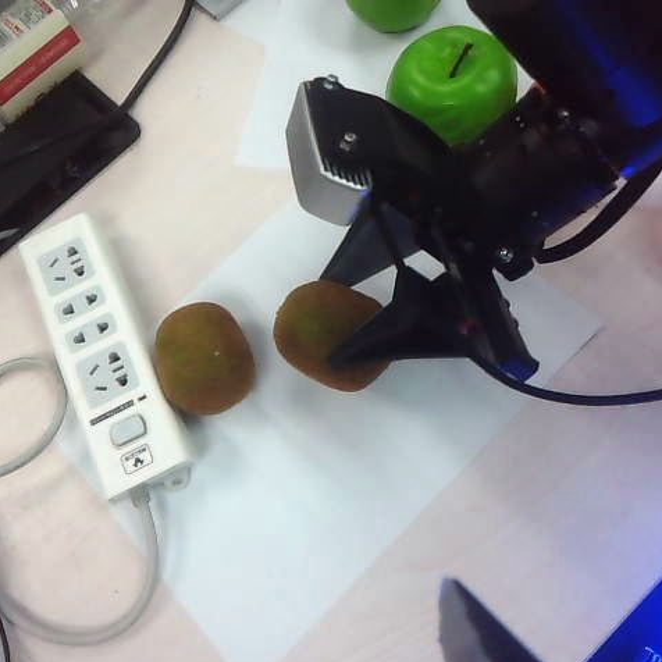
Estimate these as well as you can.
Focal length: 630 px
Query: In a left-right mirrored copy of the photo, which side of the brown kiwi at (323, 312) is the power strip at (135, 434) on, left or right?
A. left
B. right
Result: B
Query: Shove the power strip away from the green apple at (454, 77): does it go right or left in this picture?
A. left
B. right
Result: A
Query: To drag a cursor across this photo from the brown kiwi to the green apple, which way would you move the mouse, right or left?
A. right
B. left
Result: A
